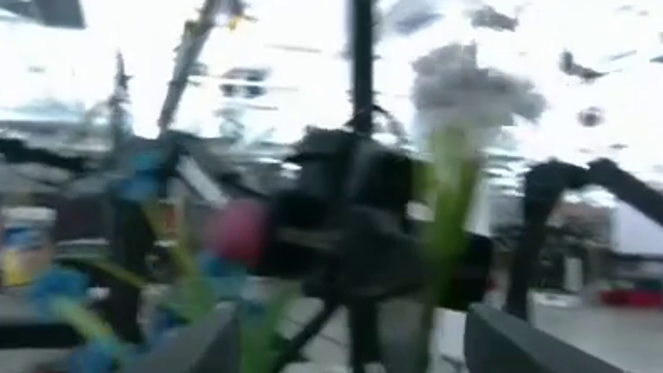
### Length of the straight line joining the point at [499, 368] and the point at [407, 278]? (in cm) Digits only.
28.6

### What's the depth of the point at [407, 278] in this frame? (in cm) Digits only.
37.3

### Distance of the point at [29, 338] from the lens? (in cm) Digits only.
87.6

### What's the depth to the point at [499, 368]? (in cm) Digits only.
8.9

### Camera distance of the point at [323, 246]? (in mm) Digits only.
391

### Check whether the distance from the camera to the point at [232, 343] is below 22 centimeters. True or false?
True

